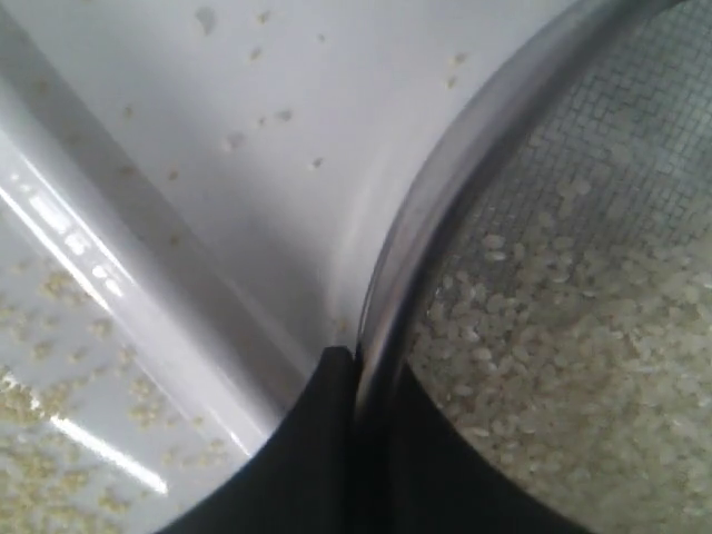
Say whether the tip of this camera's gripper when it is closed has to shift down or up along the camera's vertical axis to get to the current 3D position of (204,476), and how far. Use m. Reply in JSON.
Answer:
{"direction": "down", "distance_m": 0.025}

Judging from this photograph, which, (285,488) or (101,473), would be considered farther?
(101,473)

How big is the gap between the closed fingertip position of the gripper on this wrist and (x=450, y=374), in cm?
2.4

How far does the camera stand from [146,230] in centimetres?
11.7

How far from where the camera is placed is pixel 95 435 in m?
0.126

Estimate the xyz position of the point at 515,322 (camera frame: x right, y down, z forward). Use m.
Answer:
(0.039, 0.019, 0.133)

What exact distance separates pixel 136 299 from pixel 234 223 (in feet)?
0.088

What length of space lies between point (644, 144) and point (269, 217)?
8.8 cm

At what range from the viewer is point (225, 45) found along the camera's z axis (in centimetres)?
11.9

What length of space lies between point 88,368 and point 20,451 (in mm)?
24

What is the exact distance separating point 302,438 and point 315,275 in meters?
0.056

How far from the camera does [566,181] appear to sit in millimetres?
127

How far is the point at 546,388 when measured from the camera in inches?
5.35

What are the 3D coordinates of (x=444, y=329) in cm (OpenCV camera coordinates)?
(2.1, 2.1, 13.0)

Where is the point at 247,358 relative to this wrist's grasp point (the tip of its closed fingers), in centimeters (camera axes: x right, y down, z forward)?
(-2.7, -0.5, 0.8)

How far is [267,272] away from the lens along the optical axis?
0.427ft

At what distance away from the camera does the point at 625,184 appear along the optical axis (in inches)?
5.07

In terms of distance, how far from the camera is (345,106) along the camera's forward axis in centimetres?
12.5

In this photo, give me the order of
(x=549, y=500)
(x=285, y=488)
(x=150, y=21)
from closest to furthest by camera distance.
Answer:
(x=285, y=488), (x=150, y=21), (x=549, y=500)

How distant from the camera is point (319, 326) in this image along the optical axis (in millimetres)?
135

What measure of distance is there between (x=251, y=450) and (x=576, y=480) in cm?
8.2

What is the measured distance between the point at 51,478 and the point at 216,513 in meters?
0.086

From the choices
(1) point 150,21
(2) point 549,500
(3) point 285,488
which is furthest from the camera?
(2) point 549,500

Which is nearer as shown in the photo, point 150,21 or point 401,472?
point 401,472

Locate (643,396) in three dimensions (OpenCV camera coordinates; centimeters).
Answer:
(7.3, 3.9, 14.0)

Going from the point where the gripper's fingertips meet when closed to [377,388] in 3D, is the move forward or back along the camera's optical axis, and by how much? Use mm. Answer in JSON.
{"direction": "back", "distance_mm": 25}
